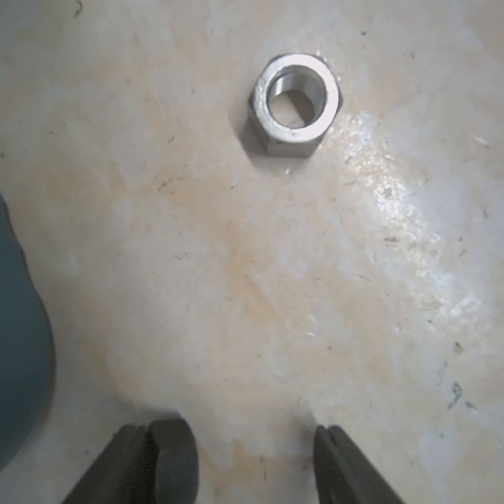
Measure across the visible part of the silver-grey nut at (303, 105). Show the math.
True size ≈ 2.4 cm
Edge pixels: (250, 105), (339, 105)
Size in the image = 339 − 250 = 89 px
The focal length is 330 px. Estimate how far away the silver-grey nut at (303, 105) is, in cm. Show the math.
Distance = focal length × true size ÷ size in the image = 330 × 2.4 ÷ 89 = 8.9 cm
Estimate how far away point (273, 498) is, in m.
0.099
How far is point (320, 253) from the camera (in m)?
0.100
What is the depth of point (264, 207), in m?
0.102
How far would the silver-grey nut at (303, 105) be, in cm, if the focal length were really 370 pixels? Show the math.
Distance = focal length × true size ÷ size in the image = 370 × 2.4 ÷ 89 = 10.0 cm
